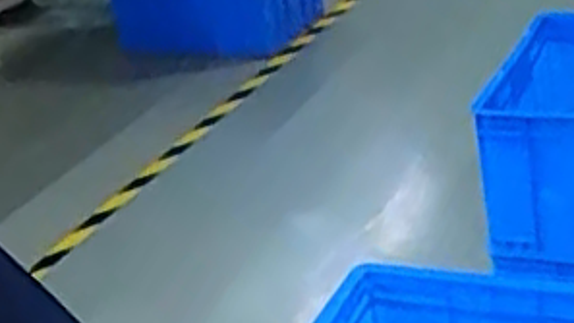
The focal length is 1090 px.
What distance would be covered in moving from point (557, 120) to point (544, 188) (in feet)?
0.341

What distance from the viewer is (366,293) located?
3.679 feet

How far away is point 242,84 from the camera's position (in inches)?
115.18

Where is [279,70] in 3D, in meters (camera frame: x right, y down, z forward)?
(-0.021, -0.243, 2.915)

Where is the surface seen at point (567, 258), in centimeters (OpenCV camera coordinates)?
(39.0, 13.6, 149.6)

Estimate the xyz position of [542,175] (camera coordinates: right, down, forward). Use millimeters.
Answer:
(355, 20, 1494)

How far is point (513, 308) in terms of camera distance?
1.069 meters

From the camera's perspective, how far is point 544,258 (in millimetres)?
1508

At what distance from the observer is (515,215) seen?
4.751ft

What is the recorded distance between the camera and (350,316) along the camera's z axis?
1.124 meters

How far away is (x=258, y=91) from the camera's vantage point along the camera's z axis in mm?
2899

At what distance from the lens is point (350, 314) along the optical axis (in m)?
1.123

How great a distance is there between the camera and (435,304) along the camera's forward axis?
1103mm
